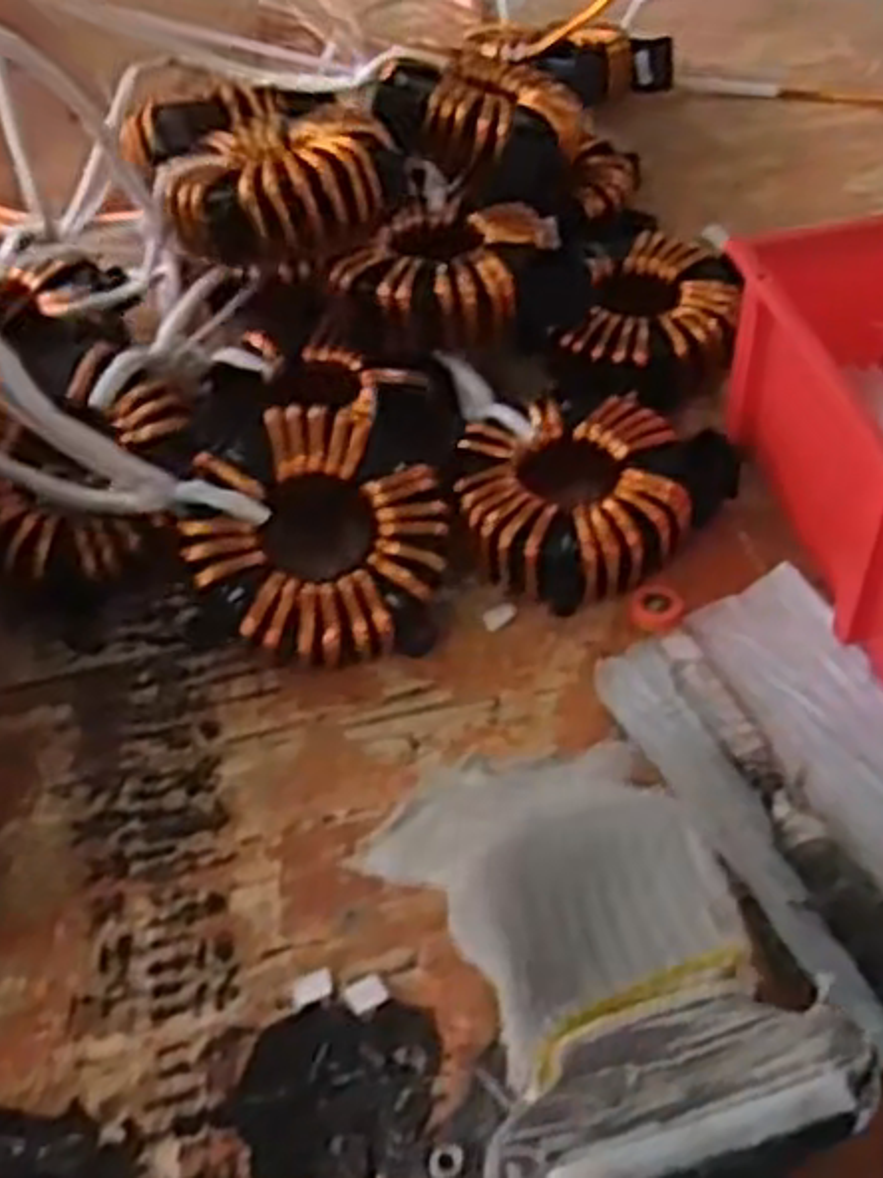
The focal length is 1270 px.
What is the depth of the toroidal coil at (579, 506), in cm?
63.0
